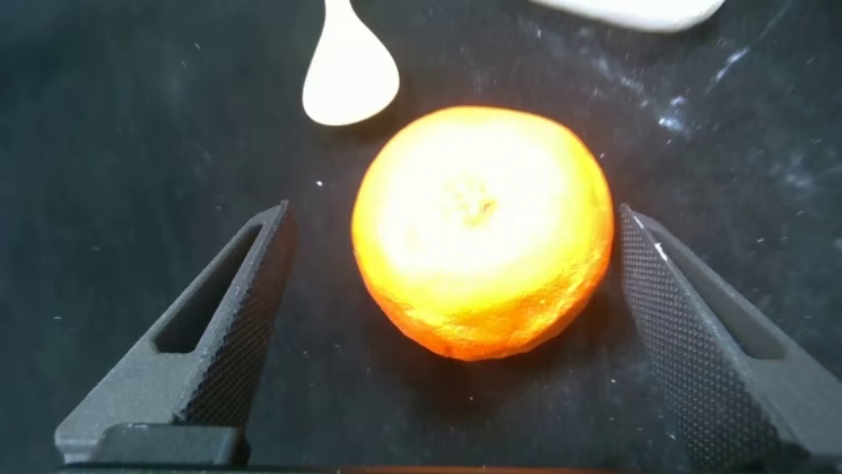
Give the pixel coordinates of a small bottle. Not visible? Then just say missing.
missing

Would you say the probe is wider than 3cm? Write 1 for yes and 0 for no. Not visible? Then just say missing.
missing

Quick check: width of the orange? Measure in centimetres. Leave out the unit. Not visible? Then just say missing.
6.9

